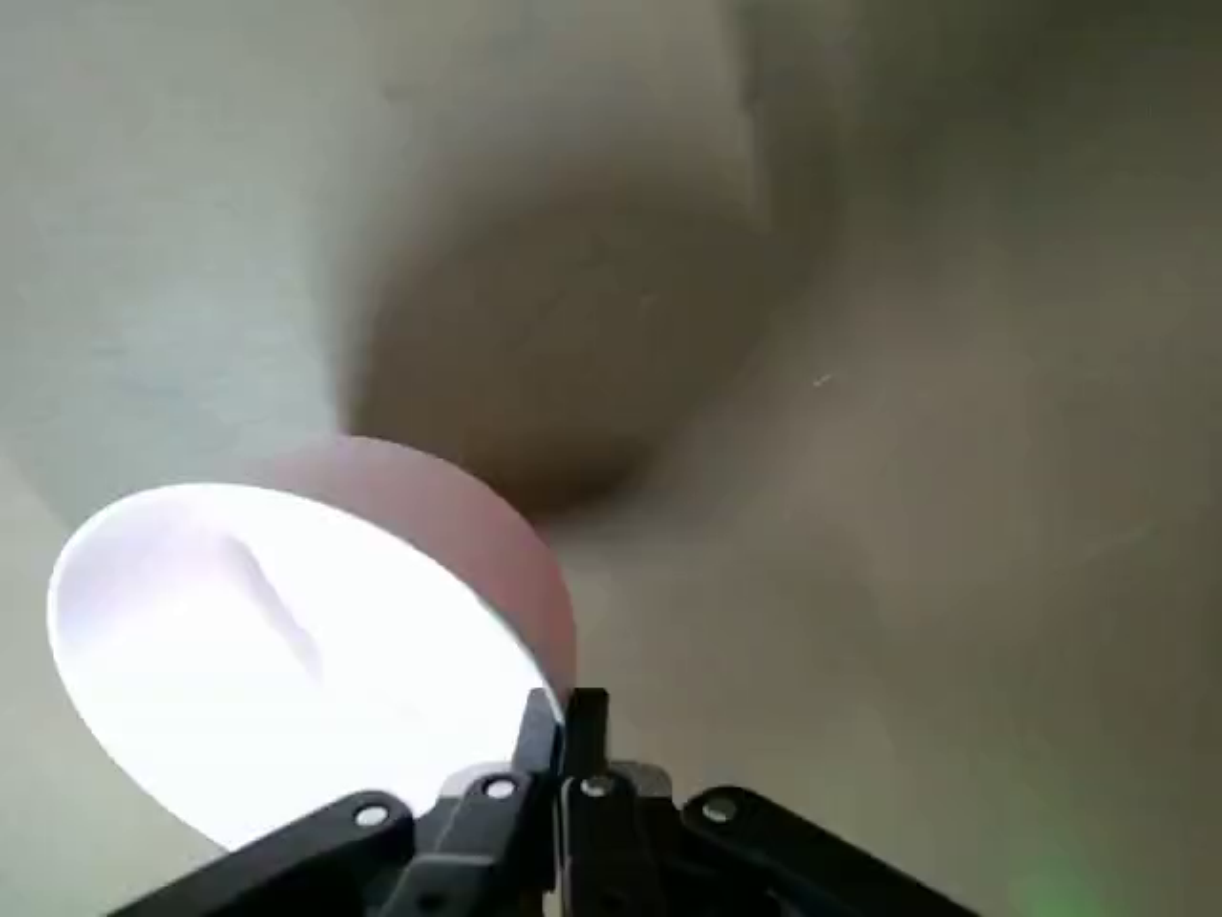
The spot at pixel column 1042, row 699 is 0 mm above the floor.
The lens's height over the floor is 186 mm.
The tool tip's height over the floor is 79 mm.
